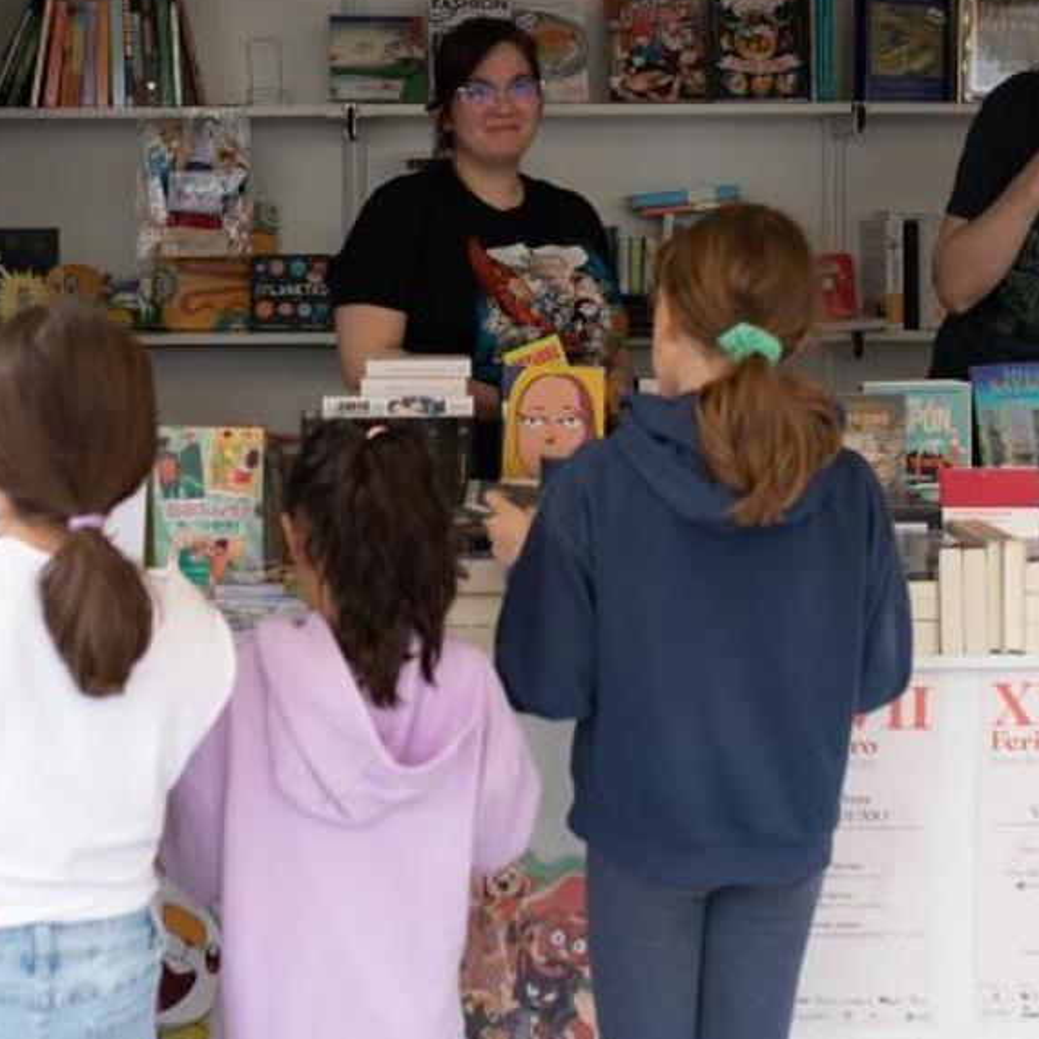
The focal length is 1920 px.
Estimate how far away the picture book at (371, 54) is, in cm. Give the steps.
Endpoints: (326, 60), (430, 60)
Actual span ≈ 26.2 cm
Span in the image = 430 - 326 = 104 px
Depth = focal length · actual span / span in the image = 1920 · 26.2 / 104 = 483.7 cm
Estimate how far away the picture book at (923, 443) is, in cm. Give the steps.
Endpoints: (917, 379), (917, 492)
Actual span ≈ 17.1 cm
Span in the image = 492 - 379 = 113 px
Depth = focal length · actual span / span in the image = 1920 · 17.1 / 113 = 290.5 cm
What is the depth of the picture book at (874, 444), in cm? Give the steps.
Endpoints: (887, 395), (894, 504)
Actual span ≈ 15.6 cm
Span in the image = √((894 - 887)² + (504 - 395)²) = 109 px
Depth = focal length · actual span / span in the image = 1920 · 15.6 / 109 = 274.8 cm
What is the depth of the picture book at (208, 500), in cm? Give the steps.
Endpoints: (211, 426), (211, 595)
Actual span ≈ 23.1 cm
Span in the image = 595 - 426 = 169 px
Depth = focal length · actual span / span in the image = 1920 · 23.1 / 169 = 262.4 cm
